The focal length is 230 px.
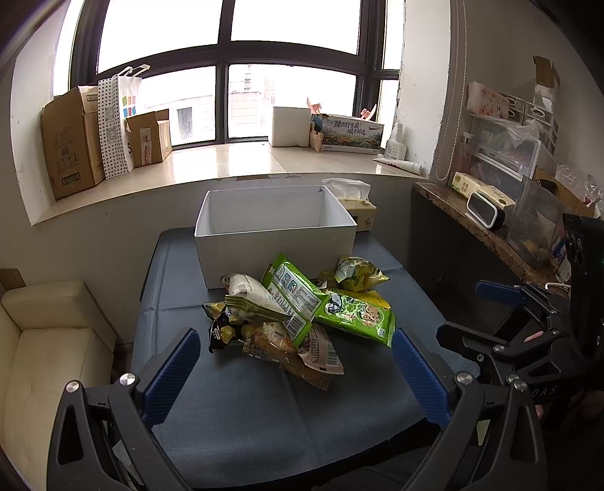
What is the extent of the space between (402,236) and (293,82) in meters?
0.895

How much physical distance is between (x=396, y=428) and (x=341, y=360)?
140mm

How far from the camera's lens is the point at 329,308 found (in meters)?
0.332

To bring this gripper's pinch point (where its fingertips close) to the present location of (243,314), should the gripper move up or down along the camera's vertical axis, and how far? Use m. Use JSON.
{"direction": "down", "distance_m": 0.025}

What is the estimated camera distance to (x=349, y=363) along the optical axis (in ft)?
1.074

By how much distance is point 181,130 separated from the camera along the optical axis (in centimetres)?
87.7

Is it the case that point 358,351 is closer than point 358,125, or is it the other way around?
point 358,351

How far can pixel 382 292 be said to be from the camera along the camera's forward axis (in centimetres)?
45.1

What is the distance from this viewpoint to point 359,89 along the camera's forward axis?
945 millimetres

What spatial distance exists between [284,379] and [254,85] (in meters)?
1.153

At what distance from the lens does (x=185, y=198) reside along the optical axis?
1.817ft

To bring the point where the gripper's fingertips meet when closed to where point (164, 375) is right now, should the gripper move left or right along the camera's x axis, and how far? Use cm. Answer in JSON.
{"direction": "left", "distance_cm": 5.2}

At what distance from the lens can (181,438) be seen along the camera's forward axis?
209mm

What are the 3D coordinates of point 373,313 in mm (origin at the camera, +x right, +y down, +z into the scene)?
(113, 77, 329)

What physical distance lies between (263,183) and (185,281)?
0.330 meters

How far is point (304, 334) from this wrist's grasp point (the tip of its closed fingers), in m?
0.167

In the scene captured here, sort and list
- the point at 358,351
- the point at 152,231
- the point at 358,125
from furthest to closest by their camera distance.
the point at 358,125
the point at 152,231
the point at 358,351

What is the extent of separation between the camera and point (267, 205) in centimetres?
56.1

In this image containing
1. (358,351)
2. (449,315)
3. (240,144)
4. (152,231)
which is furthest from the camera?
(449,315)

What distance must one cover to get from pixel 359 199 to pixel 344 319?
395 millimetres

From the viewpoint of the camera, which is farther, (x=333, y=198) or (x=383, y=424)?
(x=333, y=198)

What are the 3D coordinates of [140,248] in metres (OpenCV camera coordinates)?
(-0.479, -0.040, 0.586)

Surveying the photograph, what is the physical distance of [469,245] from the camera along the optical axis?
1.073m

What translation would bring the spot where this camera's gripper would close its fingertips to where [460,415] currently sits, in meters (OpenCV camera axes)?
(0.051, 0.014, -0.083)

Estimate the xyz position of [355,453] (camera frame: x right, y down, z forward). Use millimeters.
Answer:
(74, 246, 217)

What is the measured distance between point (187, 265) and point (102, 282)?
1.522 ft

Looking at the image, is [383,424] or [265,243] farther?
[265,243]
